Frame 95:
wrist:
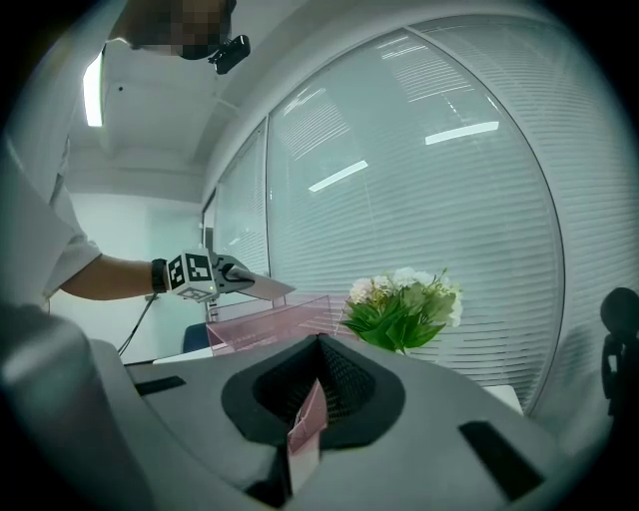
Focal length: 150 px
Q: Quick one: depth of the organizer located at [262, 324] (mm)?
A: 282 millimeters.
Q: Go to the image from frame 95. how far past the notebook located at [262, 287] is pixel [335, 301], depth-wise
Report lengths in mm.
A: 86 millimeters.
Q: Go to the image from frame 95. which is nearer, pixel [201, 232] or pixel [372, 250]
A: Pixel [372, 250].
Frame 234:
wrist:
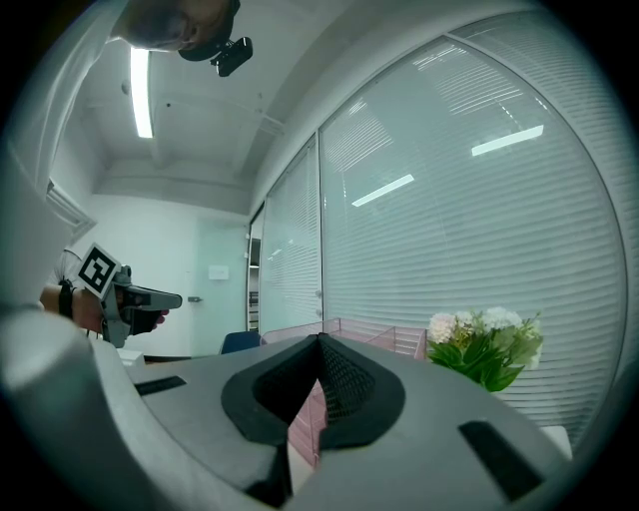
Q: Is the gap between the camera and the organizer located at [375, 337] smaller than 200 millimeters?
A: No.
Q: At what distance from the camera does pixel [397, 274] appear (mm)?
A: 458 millimeters.
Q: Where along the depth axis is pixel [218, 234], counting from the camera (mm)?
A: 2246 millimeters.
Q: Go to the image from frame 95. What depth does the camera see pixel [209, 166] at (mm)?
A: 2123 millimeters.
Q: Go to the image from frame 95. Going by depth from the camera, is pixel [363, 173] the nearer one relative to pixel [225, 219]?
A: Yes.
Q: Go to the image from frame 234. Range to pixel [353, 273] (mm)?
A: 606 millimeters.
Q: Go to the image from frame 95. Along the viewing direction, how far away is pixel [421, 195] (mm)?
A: 352 millimeters.
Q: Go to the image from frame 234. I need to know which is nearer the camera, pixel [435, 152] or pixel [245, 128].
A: Pixel [435, 152].
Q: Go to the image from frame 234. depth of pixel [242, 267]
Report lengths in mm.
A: 2363 millimeters.
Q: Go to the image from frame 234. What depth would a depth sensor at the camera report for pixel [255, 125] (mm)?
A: 1757 millimeters.
